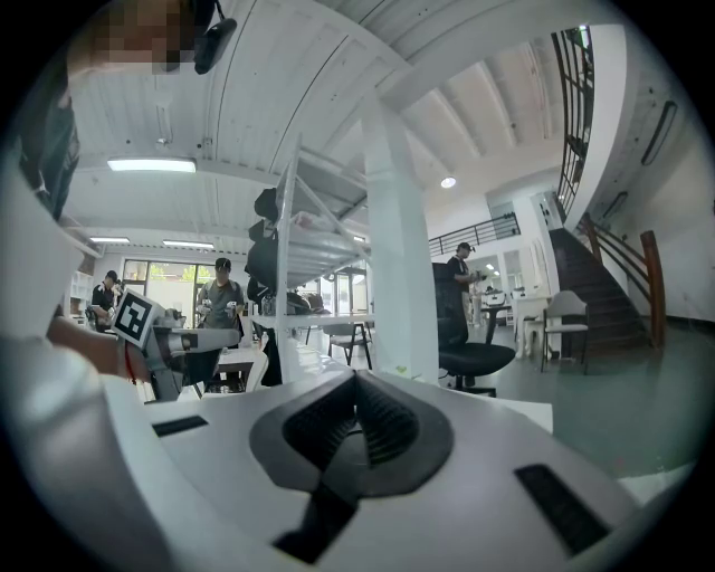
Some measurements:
How far is the spot at x=422, y=263 from me, looking through this camera? Tell me briefly.
0.78 metres.
what depth is the spot at x=249, y=197 at
Tell me briefly.
The camera is 2.15 metres from the spot at x=249, y=197.
What's the depth of the spot at x=474, y=172 in this frame? Tell me briefly.
The depth is 4.13 metres.
The spot at x=236, y=170 or the spot at x=482, y=230, farther from camera? Tell me briefly.
The spot at x=482, y=230 is farther.
What's the z-distance of the spot at x=232, y=210 from the camera? Tell me briefly.
Around 2.35 metres.
Quick one: depth of the spot at x=505, y=264? Tell me briefly.
Around 4.02 metres.
